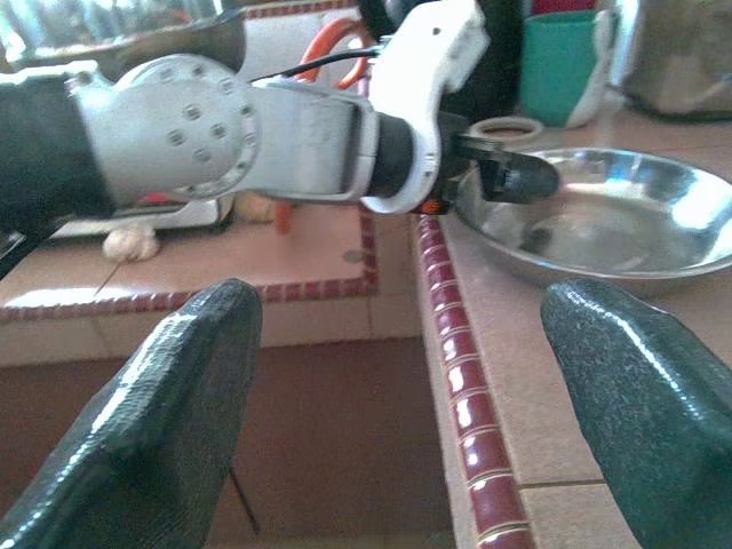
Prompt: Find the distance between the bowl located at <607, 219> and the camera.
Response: roughly 11.8 in

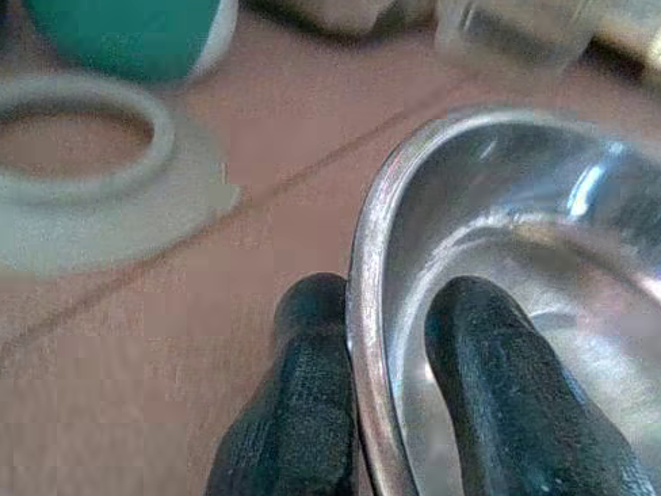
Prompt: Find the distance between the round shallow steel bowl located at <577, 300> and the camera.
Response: roughly 6.6 in

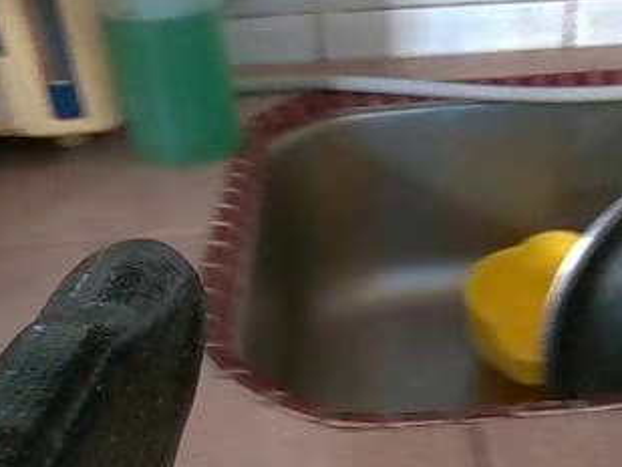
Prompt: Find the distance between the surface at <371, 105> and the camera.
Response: roughly 20.6 in

